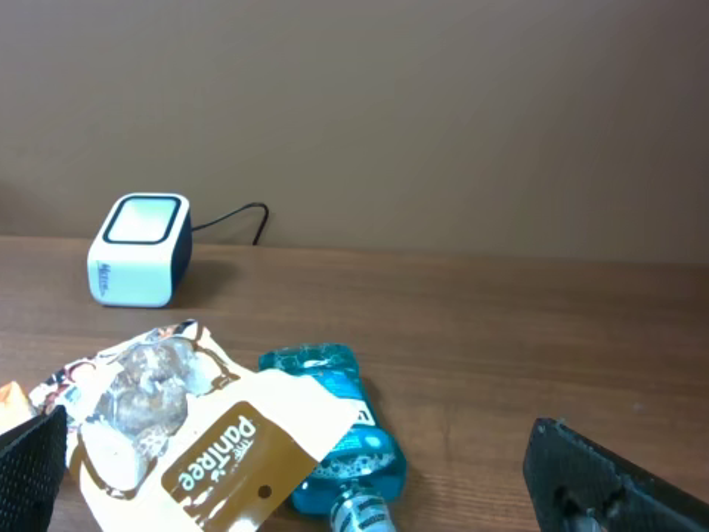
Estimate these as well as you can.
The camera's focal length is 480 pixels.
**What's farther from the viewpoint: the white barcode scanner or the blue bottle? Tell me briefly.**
It's the white barcode scanner.

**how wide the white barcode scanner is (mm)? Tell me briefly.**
That'd be about 105 mm.

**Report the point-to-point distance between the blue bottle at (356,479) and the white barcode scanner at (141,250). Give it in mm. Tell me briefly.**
My estimate is 317 mm.

